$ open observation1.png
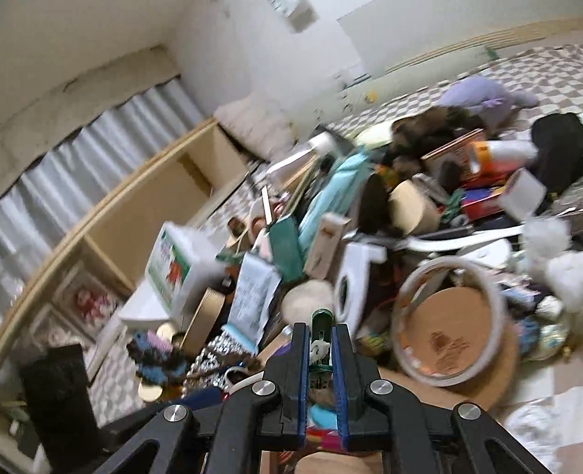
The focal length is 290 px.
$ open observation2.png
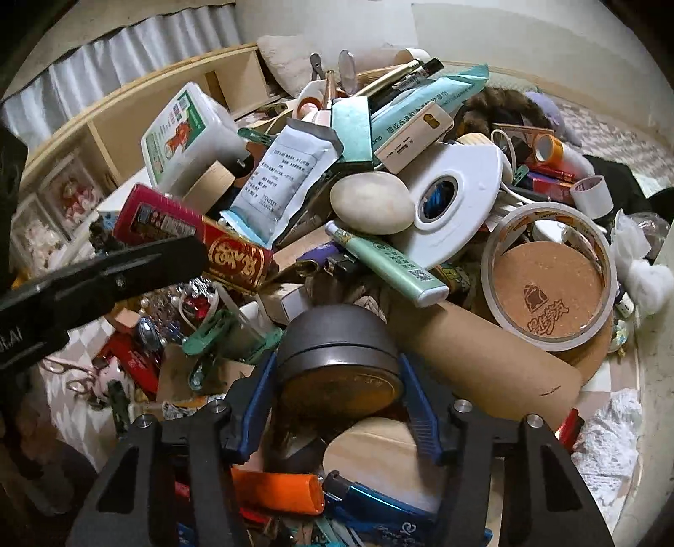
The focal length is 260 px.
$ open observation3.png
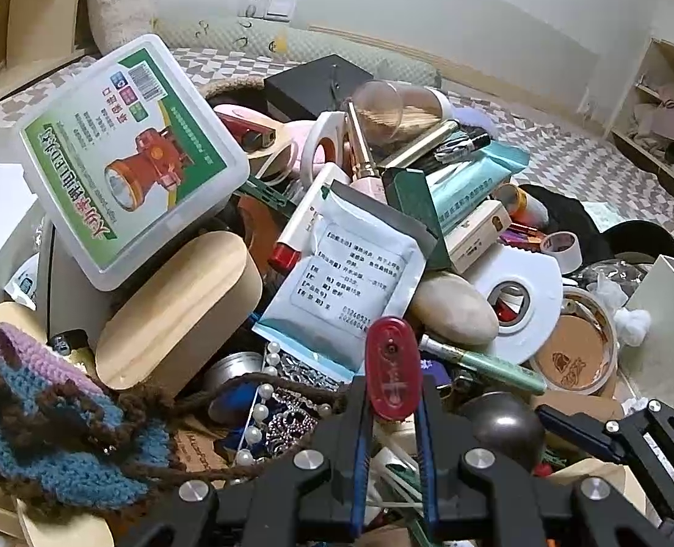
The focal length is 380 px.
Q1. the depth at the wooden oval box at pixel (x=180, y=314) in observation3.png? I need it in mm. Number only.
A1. 148

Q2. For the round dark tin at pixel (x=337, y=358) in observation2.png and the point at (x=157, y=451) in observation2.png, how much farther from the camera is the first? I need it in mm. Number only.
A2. 37

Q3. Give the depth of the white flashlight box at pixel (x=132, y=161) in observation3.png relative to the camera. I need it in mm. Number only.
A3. 139

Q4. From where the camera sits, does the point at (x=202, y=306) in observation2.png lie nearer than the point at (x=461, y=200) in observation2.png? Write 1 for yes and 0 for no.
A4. 0

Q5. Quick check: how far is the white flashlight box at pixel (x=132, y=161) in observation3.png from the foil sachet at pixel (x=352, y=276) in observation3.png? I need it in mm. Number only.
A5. 122

